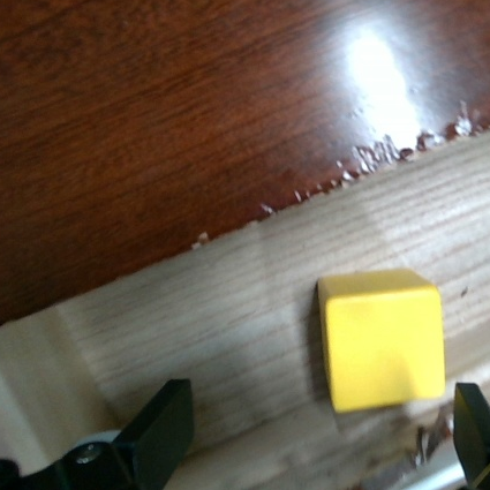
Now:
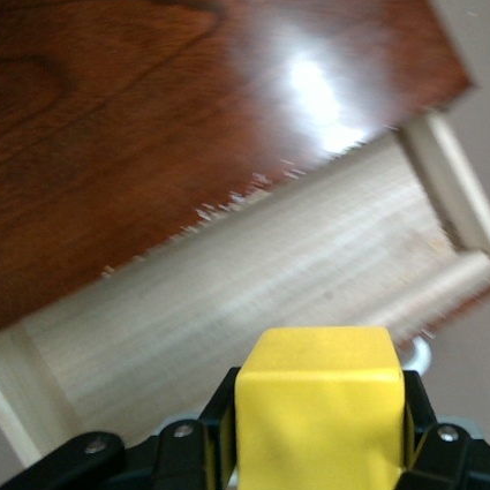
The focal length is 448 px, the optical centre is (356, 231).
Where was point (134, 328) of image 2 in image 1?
[199, 307]
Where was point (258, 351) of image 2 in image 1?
moved
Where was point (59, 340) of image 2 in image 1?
[95, 314]
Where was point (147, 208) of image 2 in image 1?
[276, 140]
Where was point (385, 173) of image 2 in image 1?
out of view
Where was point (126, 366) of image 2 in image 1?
[184, 358]
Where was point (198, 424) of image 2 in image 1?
on the gripper
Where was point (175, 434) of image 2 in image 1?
on the gripper
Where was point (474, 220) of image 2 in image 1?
out of view
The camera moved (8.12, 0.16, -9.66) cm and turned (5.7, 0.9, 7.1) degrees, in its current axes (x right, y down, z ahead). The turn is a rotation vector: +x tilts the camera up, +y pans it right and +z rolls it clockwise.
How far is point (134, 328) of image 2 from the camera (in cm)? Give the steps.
Match in image 1: (199, 307)
Lens distortion: small
Without the rotation = (199, 307) rotated by (-5.7, -0.9, -7.1) degrees = (201, 374)
Shift in x = 201 - 134 = 67 px
Pixels from centre = 201 - 356 = -155 px
Depth = (focal length * move right - pixels from centre * move ahead) / shift = (448 * 8.12 - (-155) * (-9.66)) / 67 = (3637.76 - 1497.3) / 67 = 2140.46 / 67 = 31.9 cm
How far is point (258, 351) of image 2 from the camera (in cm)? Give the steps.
Match in image 1: it moved, so can't triangulate
Depth ~ 15.0 cm
